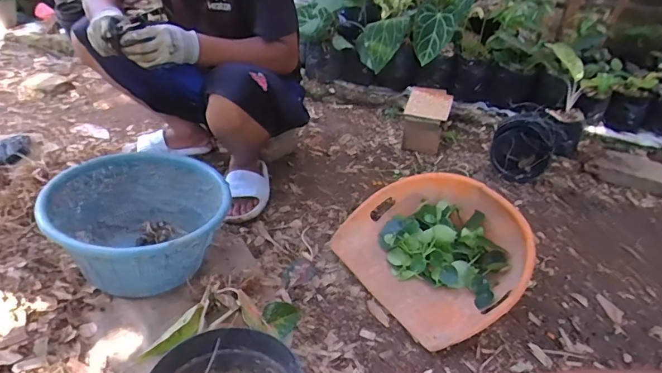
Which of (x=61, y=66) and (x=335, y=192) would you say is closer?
(x=335, y=192)

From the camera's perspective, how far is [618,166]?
142.8 cm

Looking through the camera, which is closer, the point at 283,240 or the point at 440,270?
the point at 440,270

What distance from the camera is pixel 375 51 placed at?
5.816 ft

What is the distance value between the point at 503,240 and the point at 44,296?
3.294 feet

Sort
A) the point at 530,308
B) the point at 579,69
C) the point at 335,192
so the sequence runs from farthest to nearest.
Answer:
1. the point at 579,69
2. the point at 335,192
3. the point at 530,308

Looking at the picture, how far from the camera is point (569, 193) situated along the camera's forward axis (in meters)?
1.372

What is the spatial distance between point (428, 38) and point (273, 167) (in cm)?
78.1

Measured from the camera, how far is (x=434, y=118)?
1.526 metres

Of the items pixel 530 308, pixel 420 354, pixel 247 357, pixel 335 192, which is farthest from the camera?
pixel 335 192

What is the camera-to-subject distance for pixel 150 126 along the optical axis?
5.400ft

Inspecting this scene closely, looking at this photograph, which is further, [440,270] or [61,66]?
[61,66]

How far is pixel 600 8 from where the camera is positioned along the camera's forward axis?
2.234 meters

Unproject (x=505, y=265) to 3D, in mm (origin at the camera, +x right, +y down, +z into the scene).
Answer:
(403, 182, 1016)

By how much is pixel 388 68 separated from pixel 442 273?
116.8 centimetres

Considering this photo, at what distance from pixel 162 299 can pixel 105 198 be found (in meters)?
0.394

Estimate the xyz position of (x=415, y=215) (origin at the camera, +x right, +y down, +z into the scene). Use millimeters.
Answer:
(222, 77, 1156)

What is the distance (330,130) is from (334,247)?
0.718m

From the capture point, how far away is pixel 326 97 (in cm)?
188.4

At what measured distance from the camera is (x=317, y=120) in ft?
5.888

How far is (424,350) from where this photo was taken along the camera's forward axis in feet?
2.901

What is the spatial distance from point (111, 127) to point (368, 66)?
1017 millimetres

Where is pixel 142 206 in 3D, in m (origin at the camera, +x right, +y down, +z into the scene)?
(-0.509, 0.053, 1.189)
